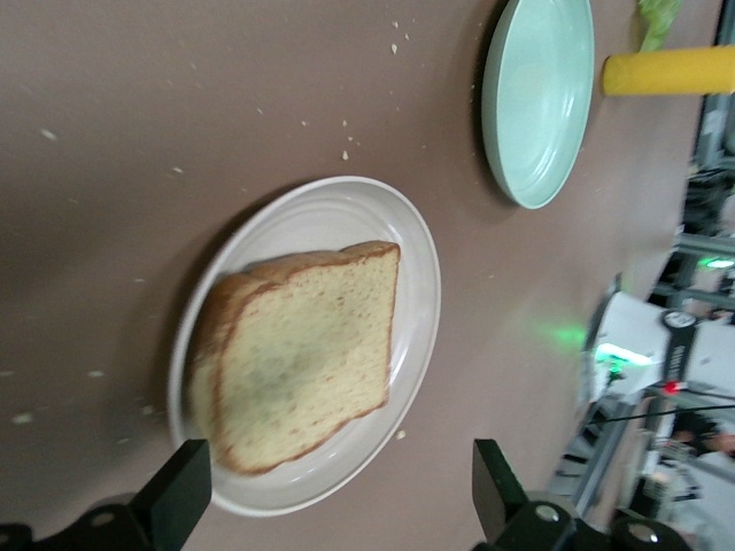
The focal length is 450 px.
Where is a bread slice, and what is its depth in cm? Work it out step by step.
Location: (292, 344)
Edge pixels: (294, 255), (294, 458)
Size in the image = 458 − 255 = 203 px
True size ≈ 11.7 cm
Distance from the camera = focal length × true size ÷ size in the image = 450 × 11.7 ÷ 203 = 25.9 cm
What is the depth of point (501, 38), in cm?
33.4
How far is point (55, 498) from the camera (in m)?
0.19
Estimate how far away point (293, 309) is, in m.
0.24
